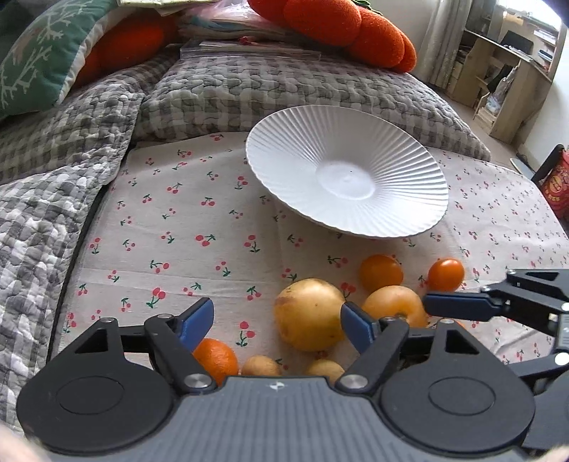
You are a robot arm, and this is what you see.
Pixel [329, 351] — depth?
17.6 centimetres
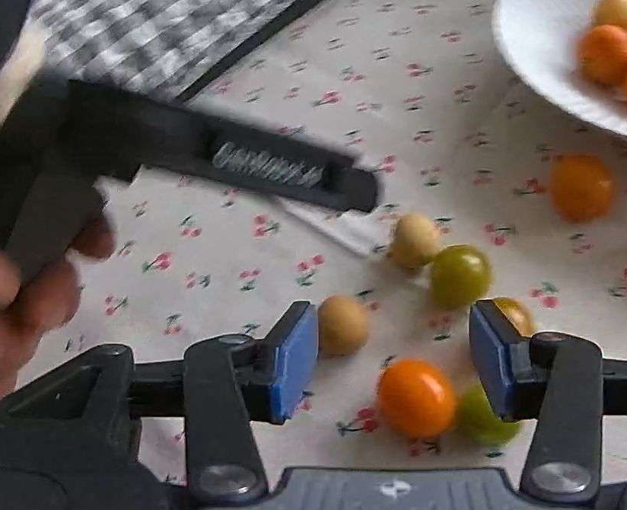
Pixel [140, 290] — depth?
31.5 centimetres
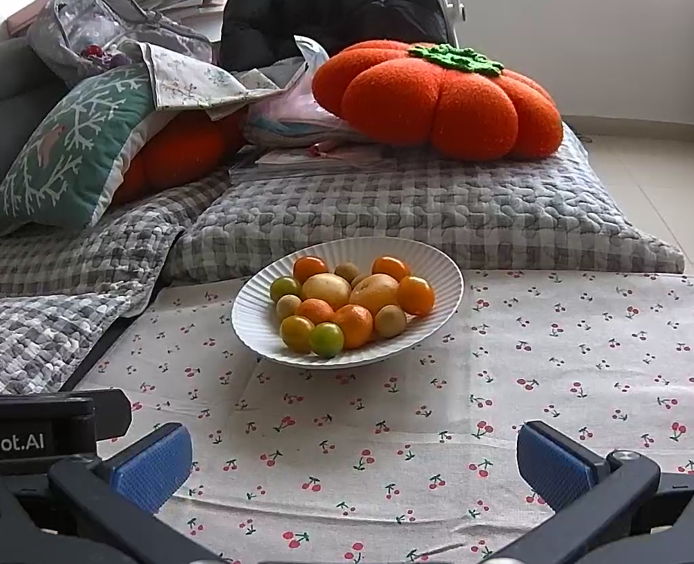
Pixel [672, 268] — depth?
47.6 centimetres
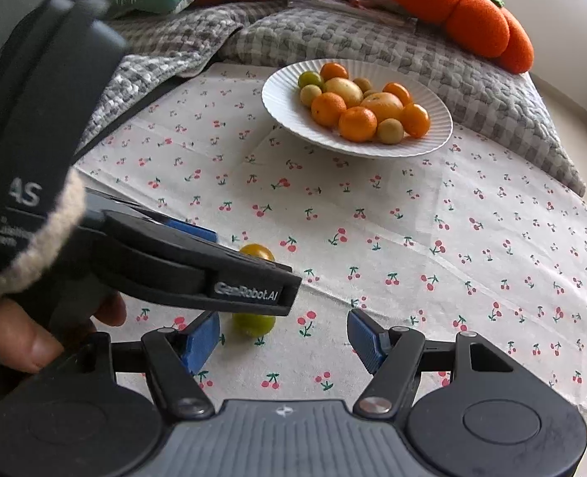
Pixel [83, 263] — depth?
8.2 centimetres
